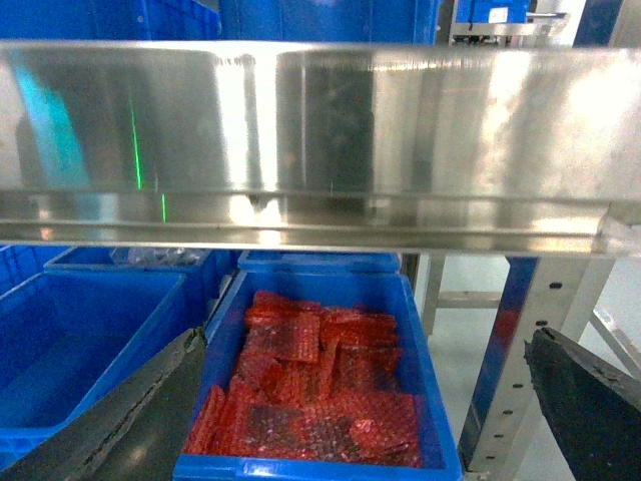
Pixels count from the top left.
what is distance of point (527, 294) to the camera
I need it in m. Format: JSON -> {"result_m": 0.391}
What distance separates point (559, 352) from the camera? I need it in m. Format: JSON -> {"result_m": 0.088}
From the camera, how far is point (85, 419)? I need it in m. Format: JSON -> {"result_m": 0.069}
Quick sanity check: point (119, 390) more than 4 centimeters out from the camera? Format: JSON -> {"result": true}
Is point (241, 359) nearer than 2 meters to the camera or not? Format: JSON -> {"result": true}
